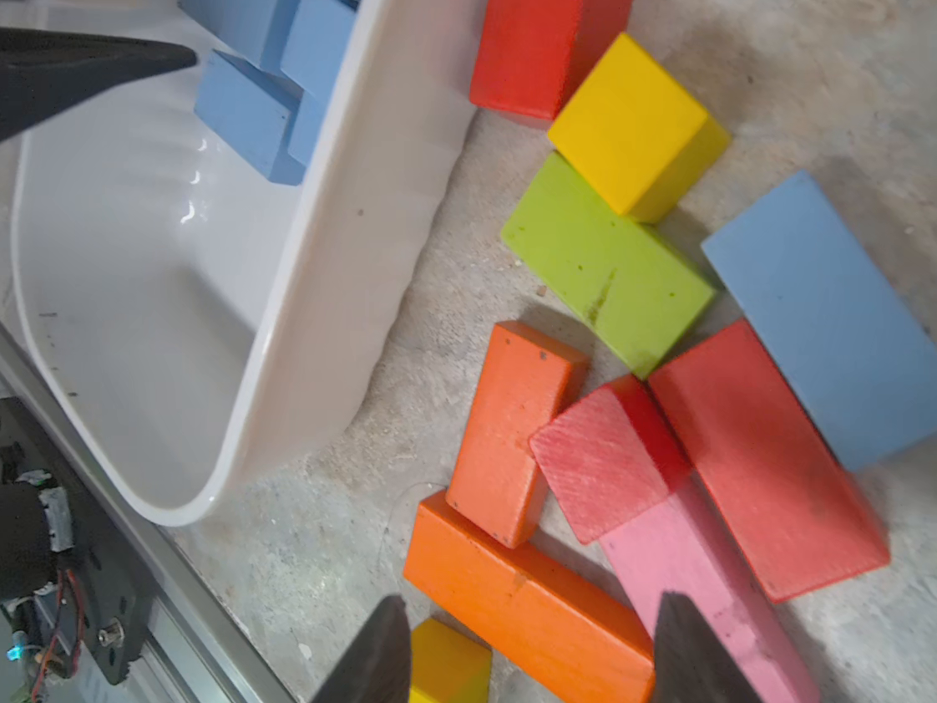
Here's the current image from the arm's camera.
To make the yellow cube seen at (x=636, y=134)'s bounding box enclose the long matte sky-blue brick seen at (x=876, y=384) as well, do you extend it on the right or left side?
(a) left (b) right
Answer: (b) right
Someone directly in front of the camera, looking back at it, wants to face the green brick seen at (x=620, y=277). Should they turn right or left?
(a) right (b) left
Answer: (b) left
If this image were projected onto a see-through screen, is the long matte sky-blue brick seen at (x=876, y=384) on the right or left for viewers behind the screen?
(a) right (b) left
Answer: (b) left
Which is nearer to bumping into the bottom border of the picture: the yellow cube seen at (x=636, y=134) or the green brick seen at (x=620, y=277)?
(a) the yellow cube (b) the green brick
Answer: (b) the green brick
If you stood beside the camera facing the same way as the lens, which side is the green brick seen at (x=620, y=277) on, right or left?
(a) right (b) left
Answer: (a) right
